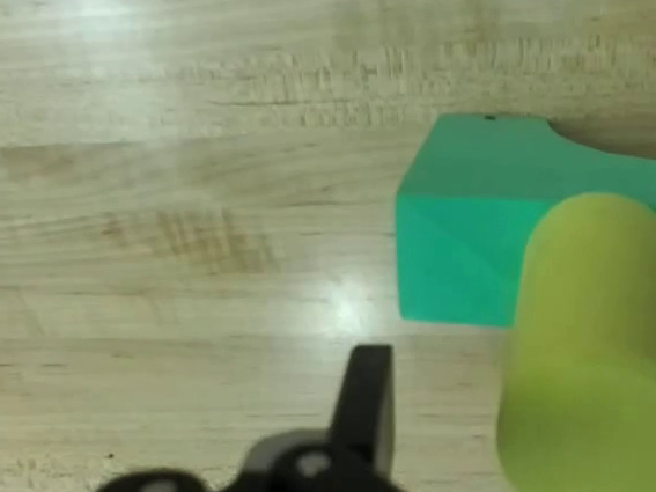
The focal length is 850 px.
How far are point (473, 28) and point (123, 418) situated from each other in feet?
0.711

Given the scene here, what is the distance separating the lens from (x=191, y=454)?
36.7 centimetres

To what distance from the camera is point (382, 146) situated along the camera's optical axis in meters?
0.287

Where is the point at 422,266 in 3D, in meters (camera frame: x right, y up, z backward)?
(0.024, -0.005, -0.216)

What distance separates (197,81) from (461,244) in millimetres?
126

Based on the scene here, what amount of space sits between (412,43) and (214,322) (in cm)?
13.3

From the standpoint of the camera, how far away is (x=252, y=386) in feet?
1.126

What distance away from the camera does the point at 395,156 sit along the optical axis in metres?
0.287

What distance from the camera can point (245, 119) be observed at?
297mm

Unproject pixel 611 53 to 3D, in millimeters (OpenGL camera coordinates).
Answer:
(87, 59, -253)

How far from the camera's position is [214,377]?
1.136 feet

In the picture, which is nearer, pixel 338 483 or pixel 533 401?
pixel 338 483

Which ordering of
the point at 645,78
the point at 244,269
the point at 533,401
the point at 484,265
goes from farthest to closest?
1. the point at 244,269
2. the point at 645,78
3. the point at 484,265
4. the point at 533,401

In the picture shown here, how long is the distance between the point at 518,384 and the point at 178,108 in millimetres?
191

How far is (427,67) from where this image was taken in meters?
0.272

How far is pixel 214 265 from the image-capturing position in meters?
0.325

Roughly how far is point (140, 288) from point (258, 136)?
82mm

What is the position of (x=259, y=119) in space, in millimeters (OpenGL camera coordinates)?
(-22, 42, -296)

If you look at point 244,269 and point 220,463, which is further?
point 220,463

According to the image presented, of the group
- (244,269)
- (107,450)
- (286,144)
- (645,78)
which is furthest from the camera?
(107,450)

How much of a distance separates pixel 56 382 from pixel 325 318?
4.83 inches

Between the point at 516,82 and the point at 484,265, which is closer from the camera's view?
the point at 484,265

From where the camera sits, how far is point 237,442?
358 mm
